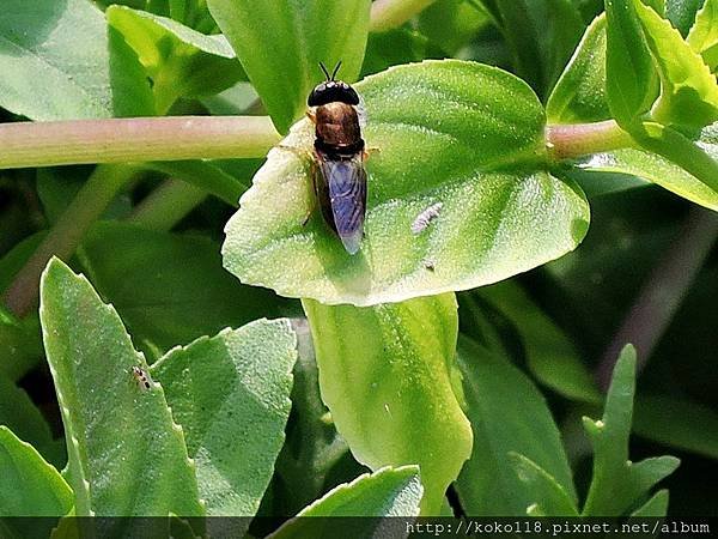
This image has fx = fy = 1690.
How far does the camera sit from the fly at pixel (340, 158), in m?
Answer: 0.088
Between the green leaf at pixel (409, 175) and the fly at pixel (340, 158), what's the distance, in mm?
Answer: 4
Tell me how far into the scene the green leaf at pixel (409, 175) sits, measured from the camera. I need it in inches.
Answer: 3.5
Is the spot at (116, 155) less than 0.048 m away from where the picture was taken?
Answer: no
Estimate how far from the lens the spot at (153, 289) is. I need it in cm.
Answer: 10.6
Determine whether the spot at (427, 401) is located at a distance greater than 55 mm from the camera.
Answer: yes
